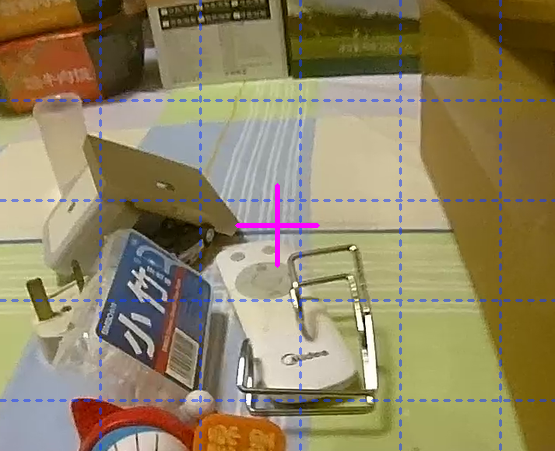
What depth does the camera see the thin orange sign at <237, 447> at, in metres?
0.180 meters.
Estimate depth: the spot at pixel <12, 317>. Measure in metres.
0.302 meters.
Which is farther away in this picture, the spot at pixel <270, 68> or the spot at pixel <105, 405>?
The spot at pixel <270, 68>.
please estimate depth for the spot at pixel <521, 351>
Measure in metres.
0.223 meters.
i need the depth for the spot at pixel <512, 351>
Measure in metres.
0.235 meters.
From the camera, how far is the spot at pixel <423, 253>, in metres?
0.333 meters.
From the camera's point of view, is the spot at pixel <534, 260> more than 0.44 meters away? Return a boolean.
False
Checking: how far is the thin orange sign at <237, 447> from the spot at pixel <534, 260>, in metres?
0.128 meters.
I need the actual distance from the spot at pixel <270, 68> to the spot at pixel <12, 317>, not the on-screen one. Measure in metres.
0.389 meters.
